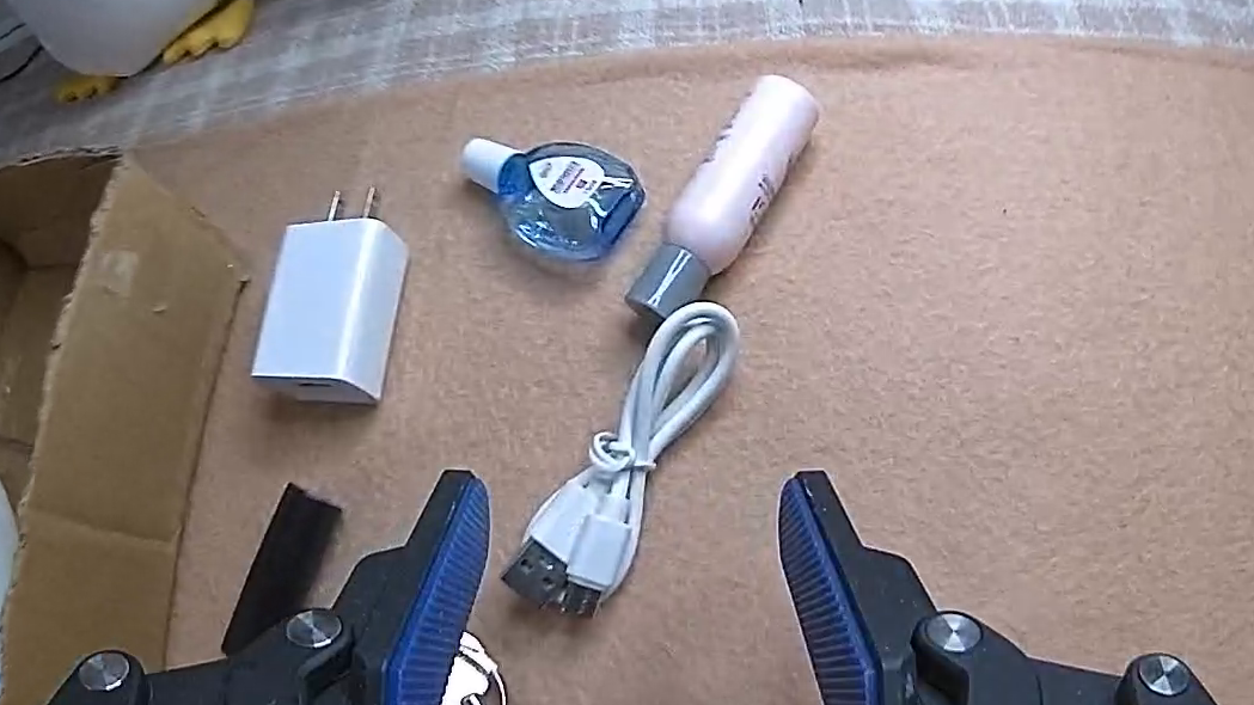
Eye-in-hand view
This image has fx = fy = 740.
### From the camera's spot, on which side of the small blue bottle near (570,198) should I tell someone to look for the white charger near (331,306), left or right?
left

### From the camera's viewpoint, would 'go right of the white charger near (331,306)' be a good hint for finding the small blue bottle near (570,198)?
yes

